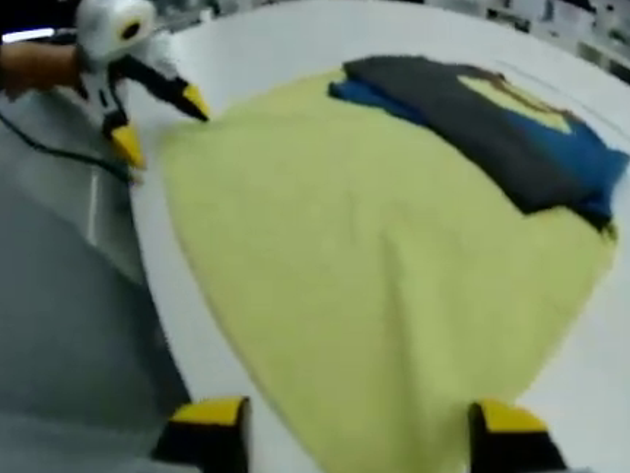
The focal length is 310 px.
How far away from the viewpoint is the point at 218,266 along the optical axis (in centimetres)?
17.2

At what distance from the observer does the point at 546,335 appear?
11.6 centimetres

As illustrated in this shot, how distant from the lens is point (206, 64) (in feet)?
1.661

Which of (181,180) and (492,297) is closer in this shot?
(492,297)

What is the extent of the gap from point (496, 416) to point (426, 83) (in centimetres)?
33.5

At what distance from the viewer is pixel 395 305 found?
0.141 metres

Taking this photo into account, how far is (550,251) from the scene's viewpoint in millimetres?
148

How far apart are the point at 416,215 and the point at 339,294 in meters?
0.071

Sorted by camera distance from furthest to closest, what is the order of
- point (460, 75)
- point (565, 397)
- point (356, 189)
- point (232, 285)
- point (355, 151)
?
point (460, 75) → point (355, 151) → point (356, 189) → point (232, 285) → point (565, 397)

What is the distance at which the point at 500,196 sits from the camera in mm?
183

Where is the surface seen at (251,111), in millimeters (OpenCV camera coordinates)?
(-71, -134, 306)

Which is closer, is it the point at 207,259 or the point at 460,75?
the point at 207,259

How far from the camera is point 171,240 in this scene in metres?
0.194

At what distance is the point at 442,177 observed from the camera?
0.658ft

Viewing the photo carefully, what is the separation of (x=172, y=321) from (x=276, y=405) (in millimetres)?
75

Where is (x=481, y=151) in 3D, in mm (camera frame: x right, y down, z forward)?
(132, -72, 214)

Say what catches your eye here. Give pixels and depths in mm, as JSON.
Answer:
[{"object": "yellow-green garment", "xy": [385, 275], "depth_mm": 154}, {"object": "grey garment", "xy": [471, 121], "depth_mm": 244}]

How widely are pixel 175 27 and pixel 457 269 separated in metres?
5.770
